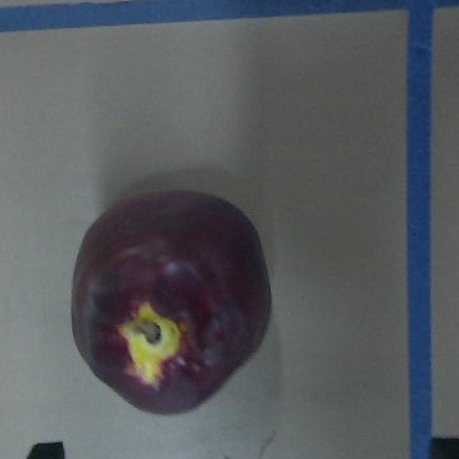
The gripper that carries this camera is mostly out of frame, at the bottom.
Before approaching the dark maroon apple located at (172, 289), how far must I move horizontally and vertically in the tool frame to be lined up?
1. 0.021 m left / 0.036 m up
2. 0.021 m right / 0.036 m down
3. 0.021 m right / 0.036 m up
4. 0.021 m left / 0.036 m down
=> 1. 0.021 m left / 0.036 m up
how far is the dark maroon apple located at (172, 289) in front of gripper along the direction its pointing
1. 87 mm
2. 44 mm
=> 2. 44 mm
